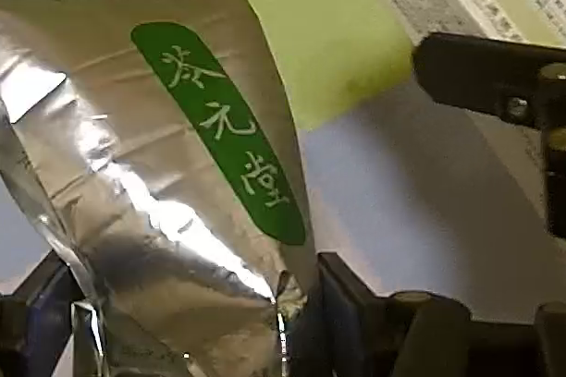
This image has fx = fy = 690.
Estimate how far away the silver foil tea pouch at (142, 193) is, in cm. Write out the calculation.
Physical size ≈ 5.8 cm
Endpoints: (27, 217), (301, 161)
Apparent size = √((301 − 27)² + (217 − 161)²) = 280 px
Distance = focal length × physical size / apparent size = 690 × 5.8 / 280 = 14.3 cm
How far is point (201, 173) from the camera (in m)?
0.13
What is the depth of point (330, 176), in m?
0.30
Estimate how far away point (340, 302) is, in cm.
11.5
